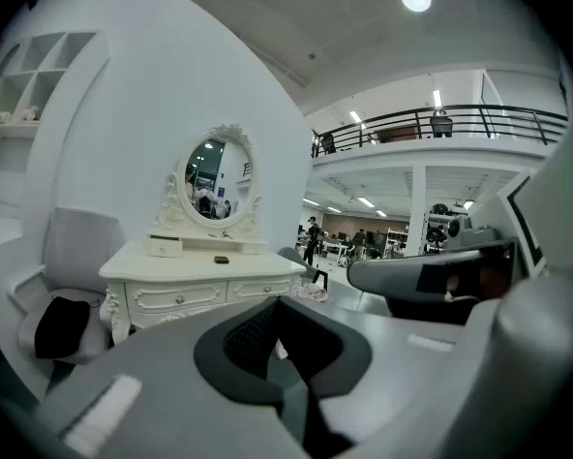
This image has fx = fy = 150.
Say how far the surface at (288, 177) is from the surface at (248, 134). Report lengths in centimetres. Return JSON.

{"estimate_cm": 49.8}

At what distance from the camera does the surface at (288, 177) appear (centimetres)? Return JSON.

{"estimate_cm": 124.7}

From the surface at (270, 263), how far is the surface at (277, 234) (centimetres)? Return JSON.

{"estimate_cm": 42.7}

In terms of depth, which comes first from the camera: the surface at (277, 234) or the surface at (290, 274)? Return JSON.

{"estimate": "surface at (290, 274)"}

